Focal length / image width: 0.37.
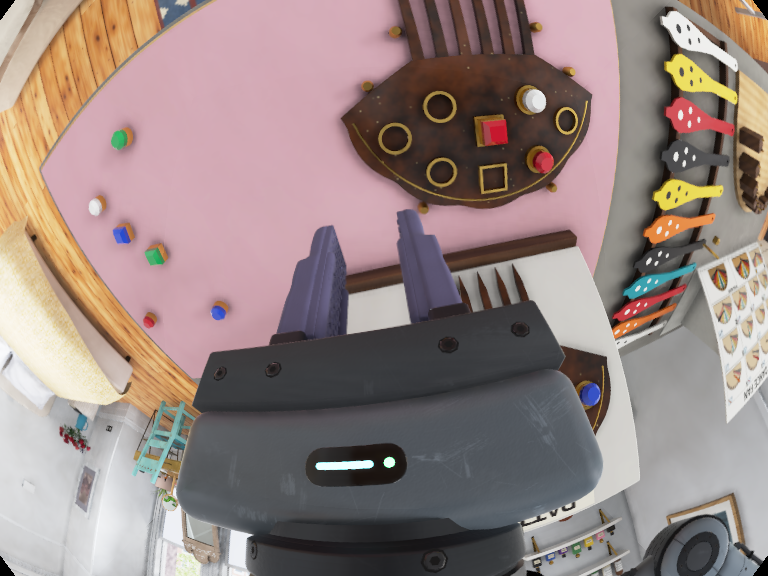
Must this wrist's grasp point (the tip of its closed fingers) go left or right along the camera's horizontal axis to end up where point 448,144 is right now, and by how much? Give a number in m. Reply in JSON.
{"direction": "right", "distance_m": 0.052}

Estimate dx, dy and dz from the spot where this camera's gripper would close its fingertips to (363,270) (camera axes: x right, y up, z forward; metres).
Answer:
(-0.010, -0.011, 0.094)

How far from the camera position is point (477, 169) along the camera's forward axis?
0.186 m

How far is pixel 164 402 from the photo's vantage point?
2.178m

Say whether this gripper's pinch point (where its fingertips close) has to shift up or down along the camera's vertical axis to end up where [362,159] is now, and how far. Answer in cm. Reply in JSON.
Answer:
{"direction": "up", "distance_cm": 6.2}

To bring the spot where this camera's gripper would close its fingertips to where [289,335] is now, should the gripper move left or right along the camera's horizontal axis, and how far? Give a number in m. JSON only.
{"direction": "left", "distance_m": 0.022}

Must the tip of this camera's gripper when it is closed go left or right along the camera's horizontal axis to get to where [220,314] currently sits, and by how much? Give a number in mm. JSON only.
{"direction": "left", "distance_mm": 157}

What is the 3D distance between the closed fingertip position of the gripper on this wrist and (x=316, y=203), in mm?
76

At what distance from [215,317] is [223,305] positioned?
15 millimetres

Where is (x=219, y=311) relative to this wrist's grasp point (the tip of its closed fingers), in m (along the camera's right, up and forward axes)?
(-0.157, -0.050, 0.098)

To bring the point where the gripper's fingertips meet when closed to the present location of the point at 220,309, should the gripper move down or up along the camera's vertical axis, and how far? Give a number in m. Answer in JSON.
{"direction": "down", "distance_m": 0.048}

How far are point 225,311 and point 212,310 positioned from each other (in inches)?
0.55

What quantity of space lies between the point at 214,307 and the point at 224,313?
12mm

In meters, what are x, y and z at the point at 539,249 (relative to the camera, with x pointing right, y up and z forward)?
(0.137, 0.034, 0.221)

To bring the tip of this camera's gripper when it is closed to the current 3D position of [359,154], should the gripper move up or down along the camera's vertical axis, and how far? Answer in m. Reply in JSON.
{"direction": "up", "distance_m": 0.064}

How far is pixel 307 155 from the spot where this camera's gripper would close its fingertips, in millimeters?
85

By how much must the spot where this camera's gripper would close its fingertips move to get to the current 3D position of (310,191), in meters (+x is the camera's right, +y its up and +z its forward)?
(-0.047, 0.045, 0.044)

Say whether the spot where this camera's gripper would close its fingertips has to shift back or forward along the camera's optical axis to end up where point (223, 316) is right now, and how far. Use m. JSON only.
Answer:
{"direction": "forward", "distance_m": 0.102}

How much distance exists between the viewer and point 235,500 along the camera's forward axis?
39 millimetres

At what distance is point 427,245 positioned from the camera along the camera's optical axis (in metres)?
0.110
